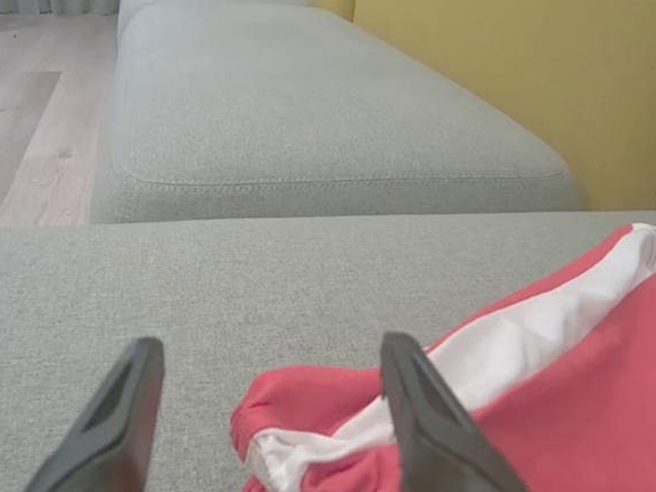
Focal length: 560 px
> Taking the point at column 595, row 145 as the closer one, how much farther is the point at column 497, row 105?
about 18.9 cm
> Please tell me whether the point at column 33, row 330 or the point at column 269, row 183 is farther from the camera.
the point at column 269, row 183
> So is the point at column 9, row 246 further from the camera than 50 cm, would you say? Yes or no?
no
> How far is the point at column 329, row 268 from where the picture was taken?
about 35.3 cm
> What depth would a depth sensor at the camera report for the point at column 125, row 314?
about 28.8 cm
